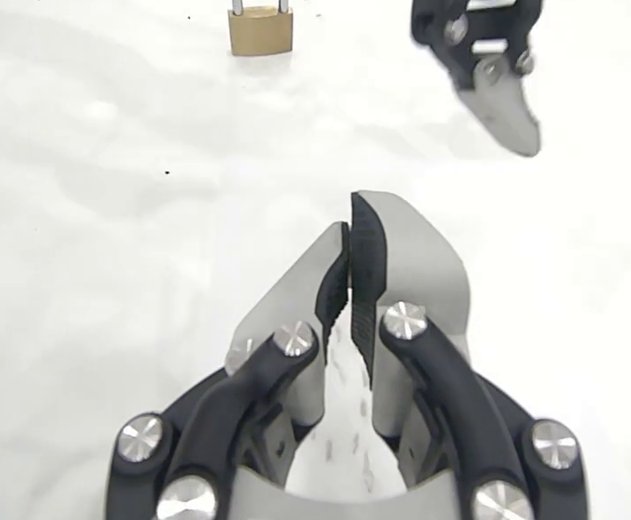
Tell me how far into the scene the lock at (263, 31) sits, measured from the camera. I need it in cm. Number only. 28.4
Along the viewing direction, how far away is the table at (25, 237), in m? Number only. 0.226
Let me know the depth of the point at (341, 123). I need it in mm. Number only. 281
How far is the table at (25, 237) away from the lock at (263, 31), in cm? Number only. 20.0
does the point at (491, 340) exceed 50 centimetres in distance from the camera No
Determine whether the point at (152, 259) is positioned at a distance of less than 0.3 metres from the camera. Yes
